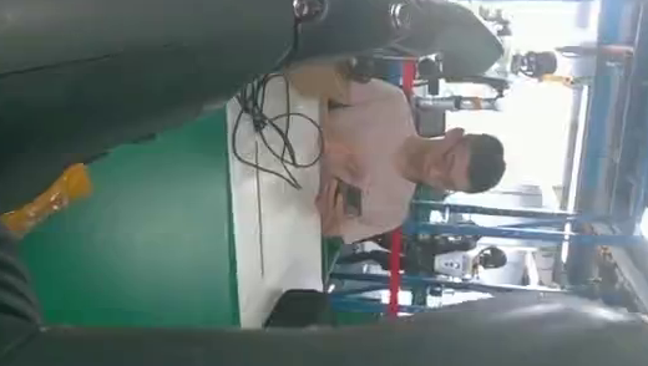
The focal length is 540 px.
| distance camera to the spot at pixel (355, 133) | 1.60 metres |
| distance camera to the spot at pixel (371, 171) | 1.62 metres |
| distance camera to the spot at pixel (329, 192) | 1.49 metres |
